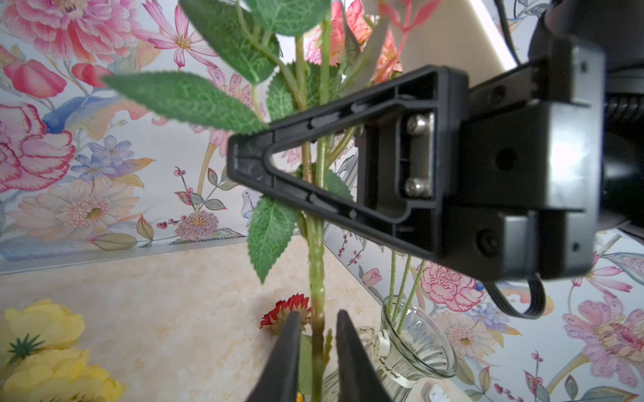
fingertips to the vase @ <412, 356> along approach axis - 0.075m.
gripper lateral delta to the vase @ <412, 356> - 0.097m right.
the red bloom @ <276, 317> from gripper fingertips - 0.339m.
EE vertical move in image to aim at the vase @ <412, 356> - Down.
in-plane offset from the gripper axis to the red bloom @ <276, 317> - 0.074m left, 0.265m down.
